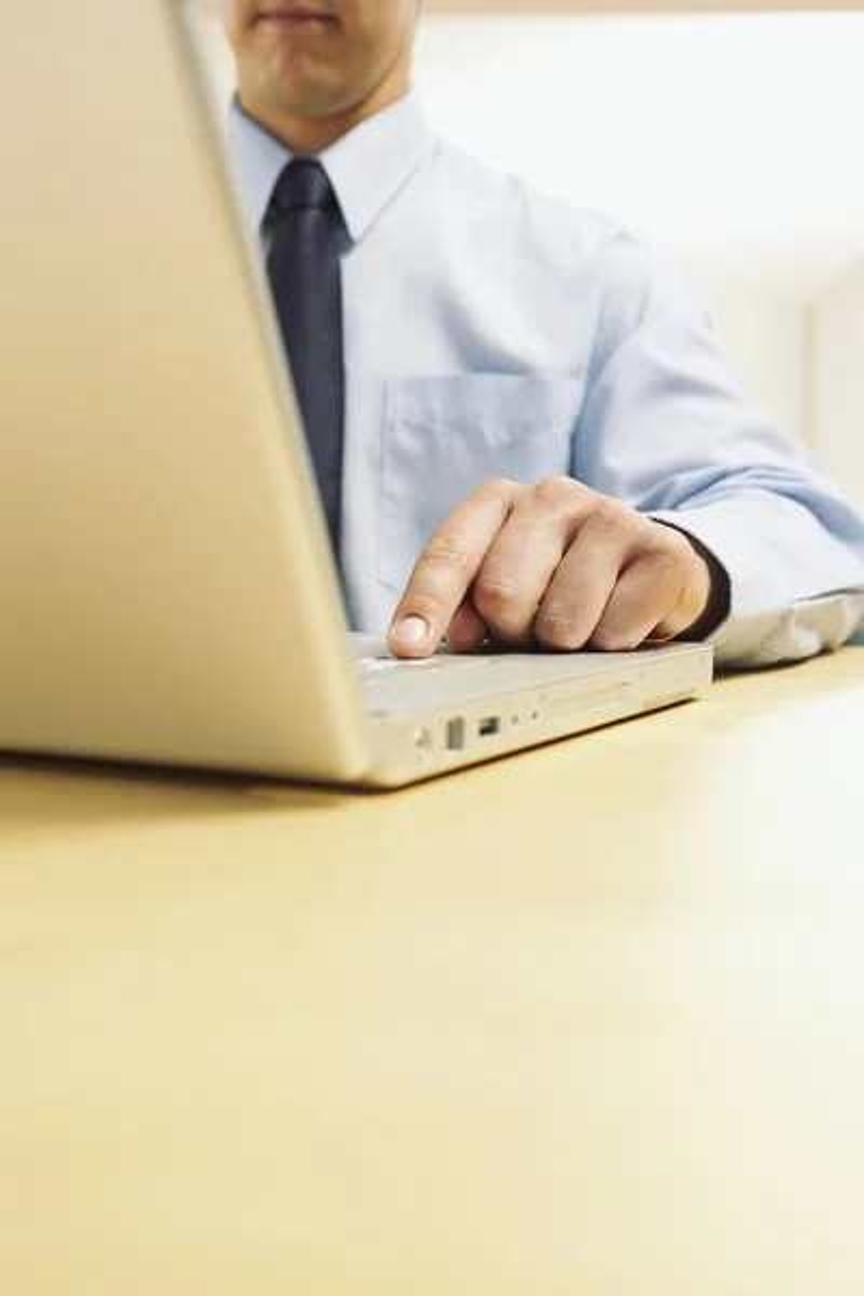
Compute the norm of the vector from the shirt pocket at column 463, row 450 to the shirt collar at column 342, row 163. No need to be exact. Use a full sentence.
Between the shirt pocket at column 463, row 450 and the shirt collar at column 342, row 163, the distance is 0.2 meters.

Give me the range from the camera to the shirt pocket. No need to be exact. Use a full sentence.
From the viewpoint of this photo, the shirt pocket is 1.3 meters away.

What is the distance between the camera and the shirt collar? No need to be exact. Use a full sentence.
The shirt collar is at a depth of 1.3 meters.

